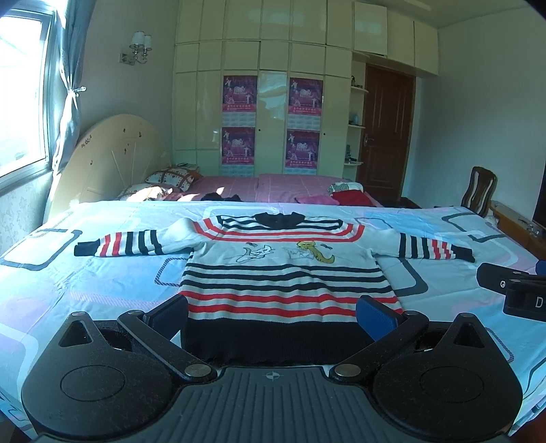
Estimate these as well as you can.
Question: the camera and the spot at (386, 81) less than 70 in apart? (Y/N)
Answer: N

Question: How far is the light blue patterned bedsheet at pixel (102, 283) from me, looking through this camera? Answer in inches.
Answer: roughly 17.8 in

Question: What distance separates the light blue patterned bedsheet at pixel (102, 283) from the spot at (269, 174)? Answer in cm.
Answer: roughly 213.1 cm

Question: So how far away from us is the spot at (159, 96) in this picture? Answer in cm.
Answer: roughly 217.6 cm

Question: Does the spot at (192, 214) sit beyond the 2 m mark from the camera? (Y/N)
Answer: N

